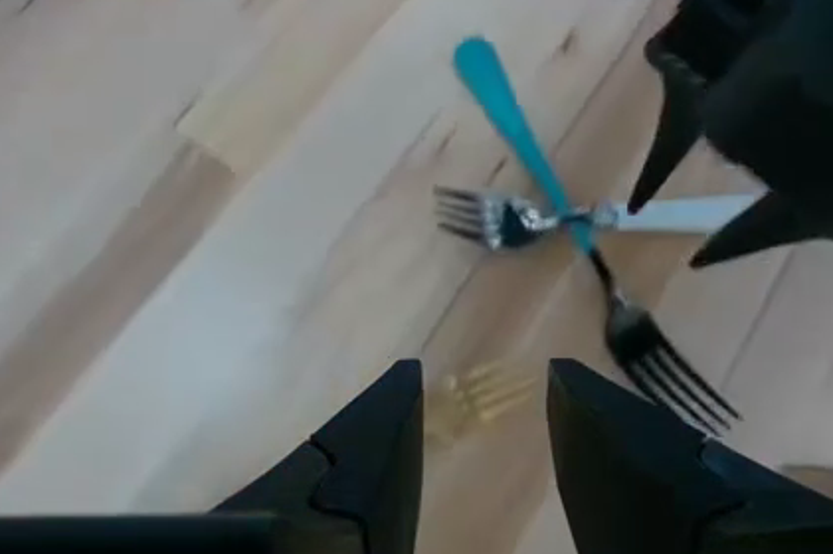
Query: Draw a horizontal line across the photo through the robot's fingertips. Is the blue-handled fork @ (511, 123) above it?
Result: yes
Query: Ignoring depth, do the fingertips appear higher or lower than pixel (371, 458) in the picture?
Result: higher
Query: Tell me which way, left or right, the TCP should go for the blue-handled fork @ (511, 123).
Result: right
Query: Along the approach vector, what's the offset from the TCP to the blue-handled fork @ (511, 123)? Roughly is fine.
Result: about 8 inches
